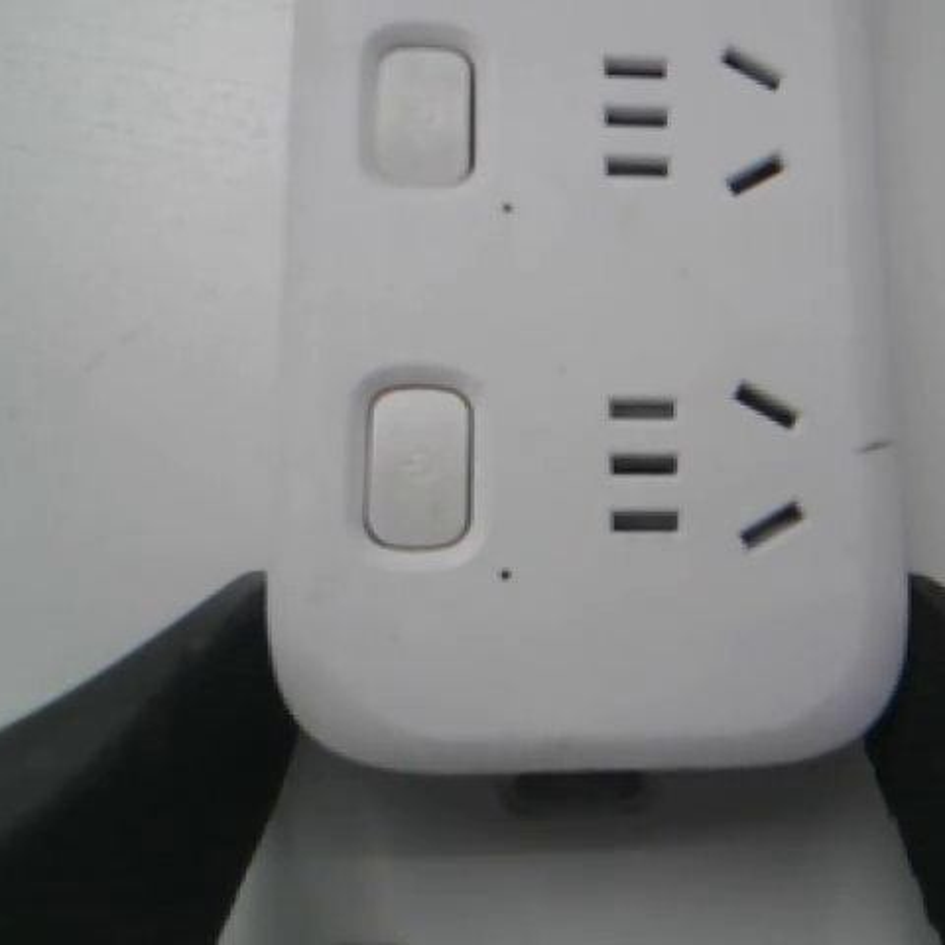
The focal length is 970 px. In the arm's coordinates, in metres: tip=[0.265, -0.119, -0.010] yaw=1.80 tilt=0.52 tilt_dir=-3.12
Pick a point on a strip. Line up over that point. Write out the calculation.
Strip: at (583, 394)
Where the gripper would land: (592, 687)
Error right in the picture: about -0.004 m
Error up in the picture: about 0.032 m
Picture right, in the arm's axes = (cos(yaw), sin(yaw)) = (cos(1.80), sin(1.80)) = (-0.227, 0.974)
Picture up, in the arm's axes = (-sin(yaw), cos(yaw)) = (-0.974, -0.227)
Move = error right * picture right + error up * picture up = -0.004 * (-0.227, 0.974) + 0.032 * (-0.974, -0.227) = (-0.030, -0.011) m
Goal = tip + move = (0.265, -0.119) + (-0.030, -0.011) = (0.235, -0.130) m
Length of the move = sqrt((-0.030)^2 + (-0.011)^2) = 0.032 m
Lined up already (within 0.02 m)? 0.032 >= 0.02, so no
